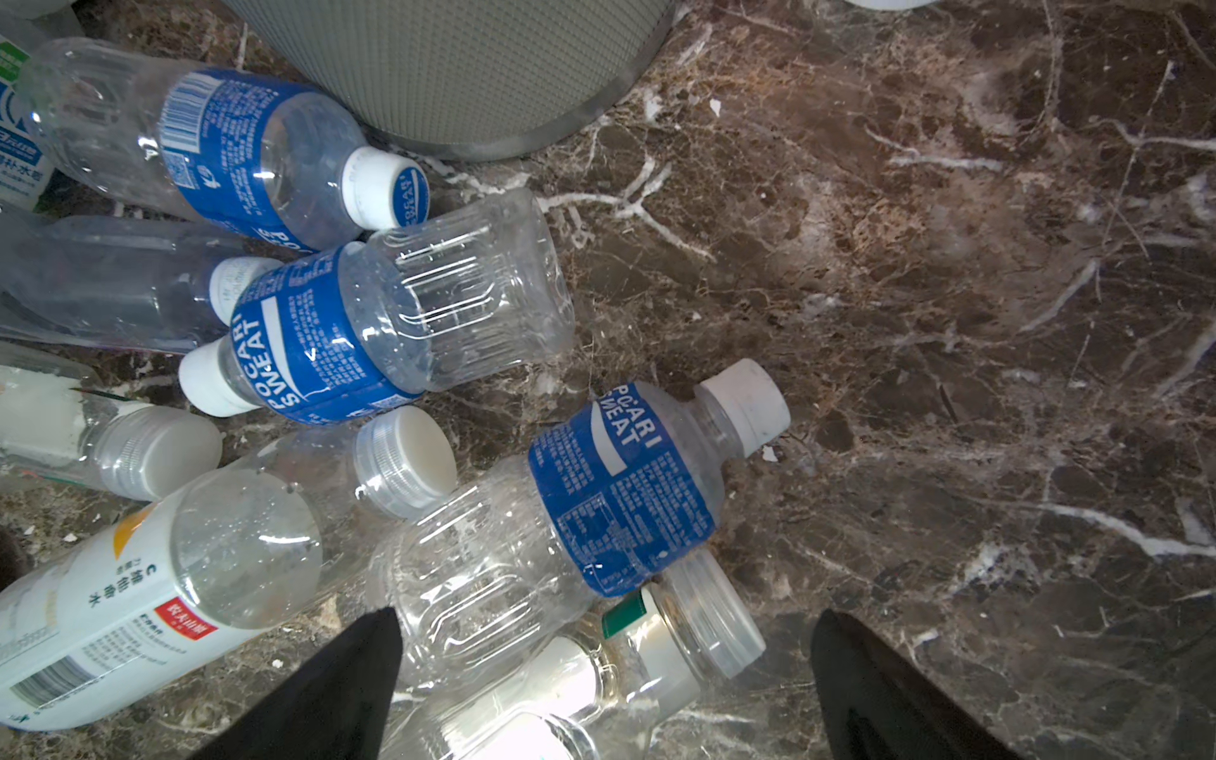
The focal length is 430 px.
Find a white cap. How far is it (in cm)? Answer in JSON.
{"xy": [749, 397], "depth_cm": 15.1}
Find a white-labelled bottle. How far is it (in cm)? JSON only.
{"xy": [225, 558], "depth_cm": 15.3}
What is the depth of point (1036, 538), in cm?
18.0
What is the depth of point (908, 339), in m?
0.191
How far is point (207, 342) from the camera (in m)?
0.179
